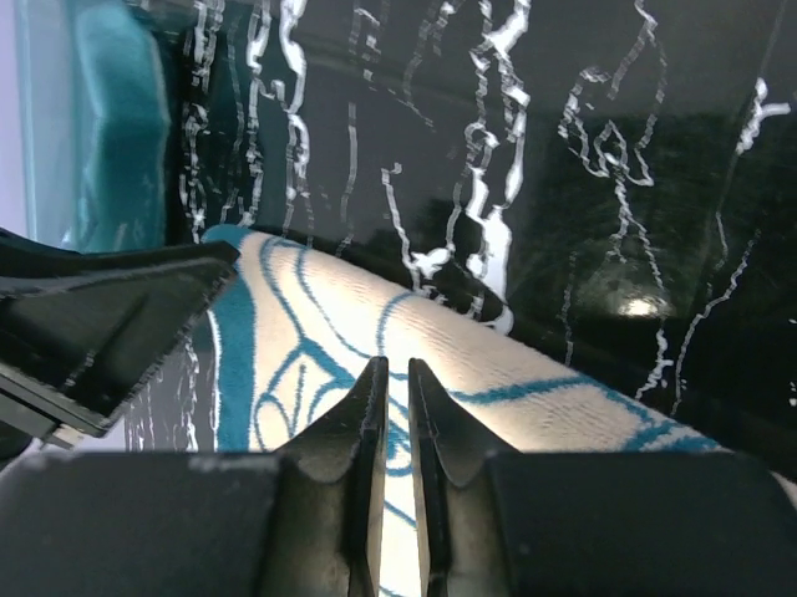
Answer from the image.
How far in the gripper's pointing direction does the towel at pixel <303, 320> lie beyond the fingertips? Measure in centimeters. Close to 7.1 cm.
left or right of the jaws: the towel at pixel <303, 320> Going by the photo, left.
